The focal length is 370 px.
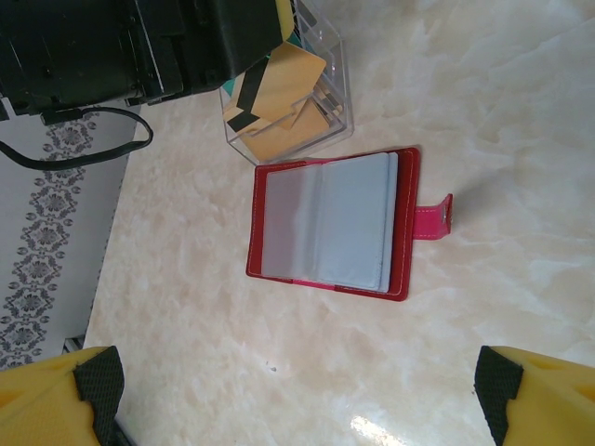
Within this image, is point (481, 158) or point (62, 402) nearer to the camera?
point (62, 402)

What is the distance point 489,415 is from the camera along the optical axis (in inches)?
3.48

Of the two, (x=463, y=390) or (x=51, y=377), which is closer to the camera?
(x=51, y=377)

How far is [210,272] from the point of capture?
0.393 metres

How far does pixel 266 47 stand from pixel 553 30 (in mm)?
163

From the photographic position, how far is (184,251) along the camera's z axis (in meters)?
0.436

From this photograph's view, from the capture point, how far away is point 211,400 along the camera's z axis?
35.5cm

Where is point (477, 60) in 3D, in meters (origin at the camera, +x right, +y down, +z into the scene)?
(0.114, -0.106, 0.231)

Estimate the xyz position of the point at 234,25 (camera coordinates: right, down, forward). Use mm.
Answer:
(-30, -95, 171)

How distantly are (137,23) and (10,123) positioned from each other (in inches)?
22.27

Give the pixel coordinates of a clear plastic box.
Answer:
[335, 56]

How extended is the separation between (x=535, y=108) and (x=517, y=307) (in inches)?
4.38

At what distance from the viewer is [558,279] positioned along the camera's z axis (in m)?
0.183

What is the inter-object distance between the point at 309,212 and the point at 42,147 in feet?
1.791

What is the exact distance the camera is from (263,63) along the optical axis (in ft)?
0.838

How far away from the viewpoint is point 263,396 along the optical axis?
12.14 inches

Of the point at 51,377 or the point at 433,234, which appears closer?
the point at 51,377

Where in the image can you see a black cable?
(85, 160)

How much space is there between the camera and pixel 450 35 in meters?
0.247
